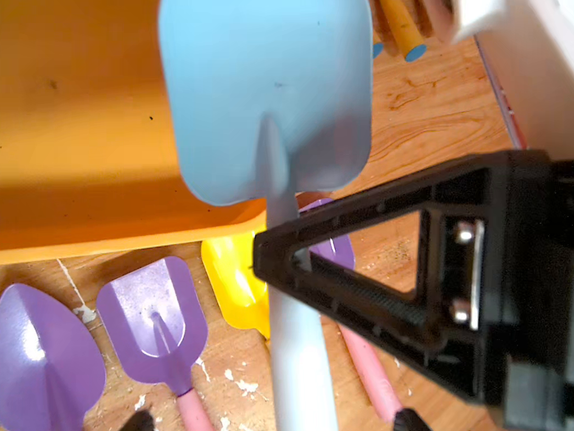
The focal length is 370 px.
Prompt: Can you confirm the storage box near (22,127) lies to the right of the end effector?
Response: no

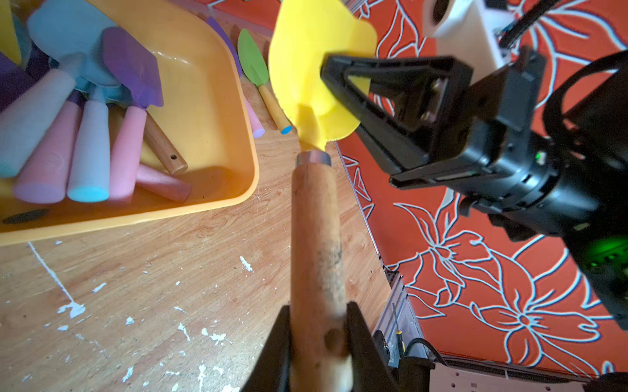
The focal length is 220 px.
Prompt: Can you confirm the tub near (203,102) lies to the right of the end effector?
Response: no

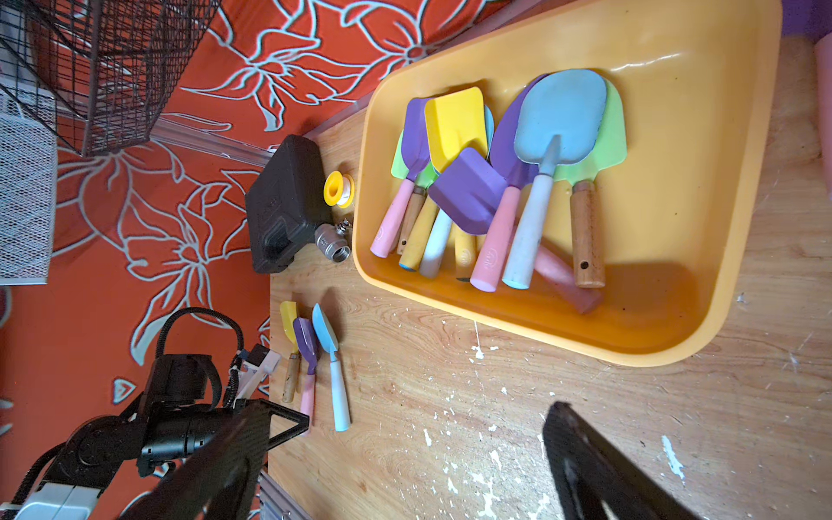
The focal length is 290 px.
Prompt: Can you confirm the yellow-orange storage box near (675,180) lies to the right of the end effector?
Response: yes

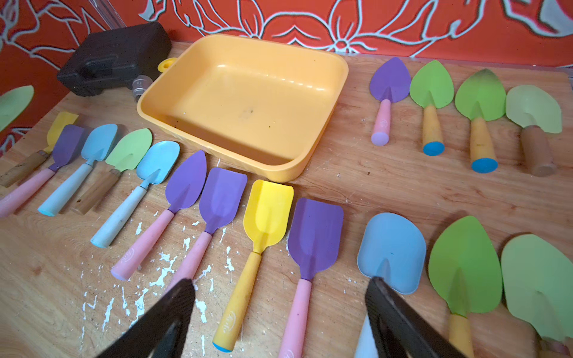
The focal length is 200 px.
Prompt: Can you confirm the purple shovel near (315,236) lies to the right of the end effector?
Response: yes

